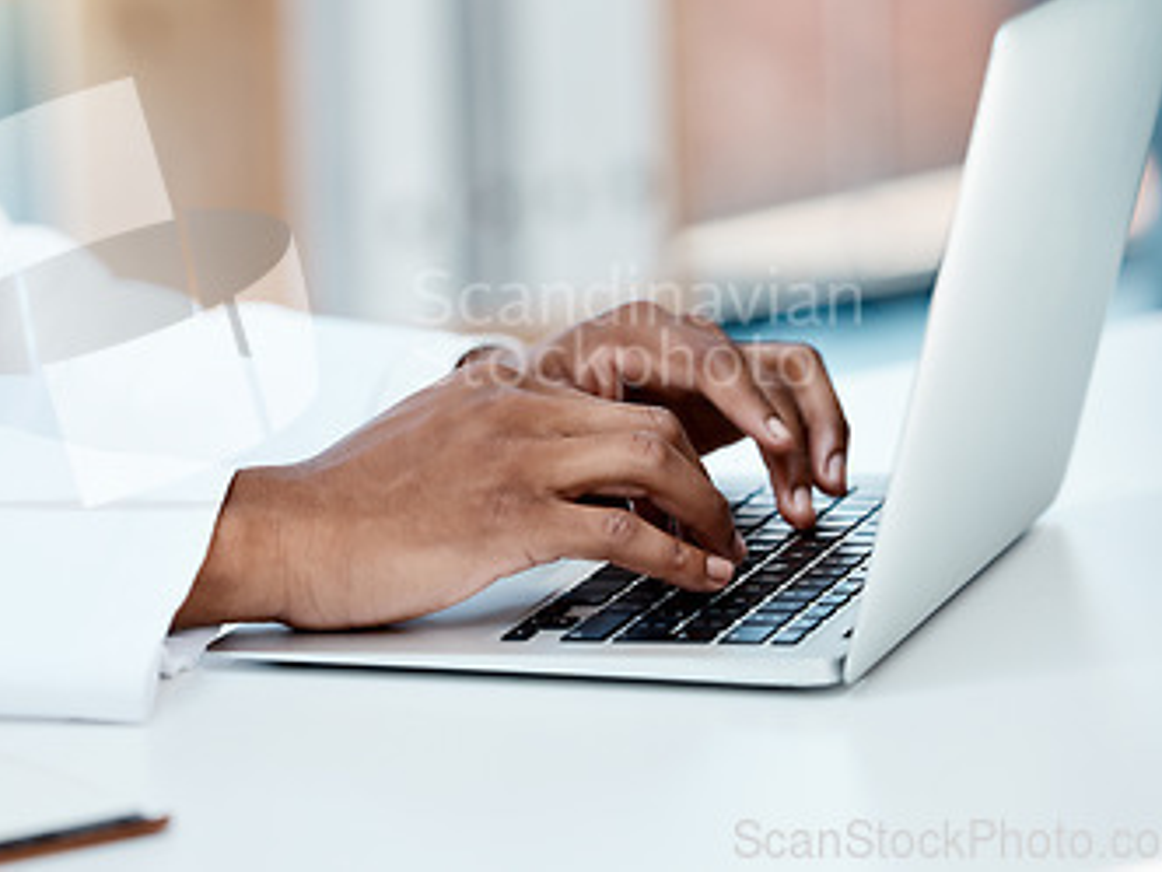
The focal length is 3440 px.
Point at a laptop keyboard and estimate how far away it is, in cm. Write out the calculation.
Location: (743, 604)
Edge pixels: (505, 639), (873, 544)
Apparent size = √((873 - 505)² + (639 - 544)²) = 380 px
Real size ≈ 12.7 cm
Depth = focal length × real size / apparent size = 3440 × 12.7 / 380 = 115.0 cm
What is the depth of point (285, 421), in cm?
136.1
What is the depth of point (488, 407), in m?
1.171
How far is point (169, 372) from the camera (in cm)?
140.7
